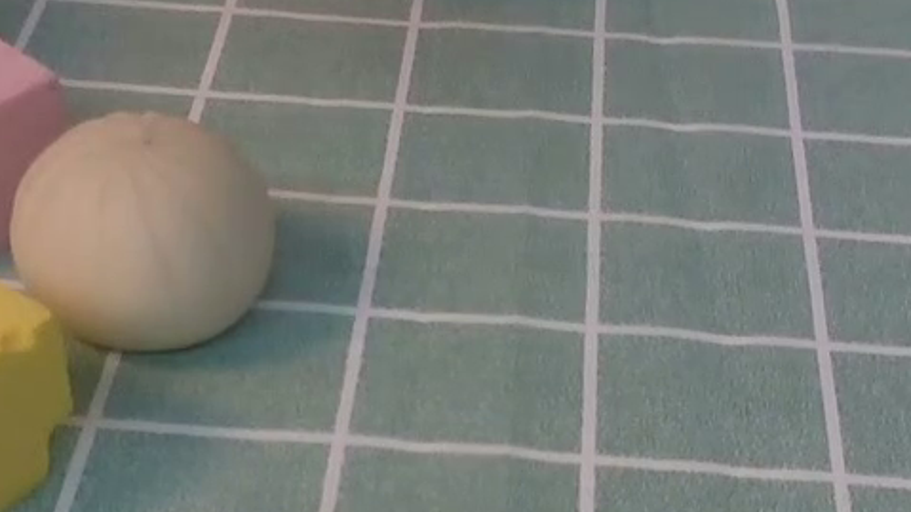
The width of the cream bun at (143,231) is 52 millimeters.
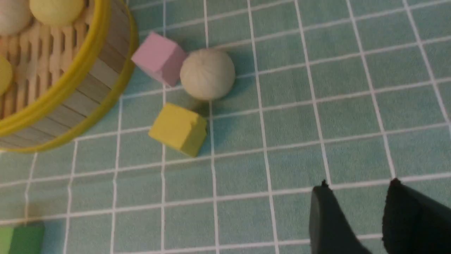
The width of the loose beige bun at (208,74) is 51 millimeters.
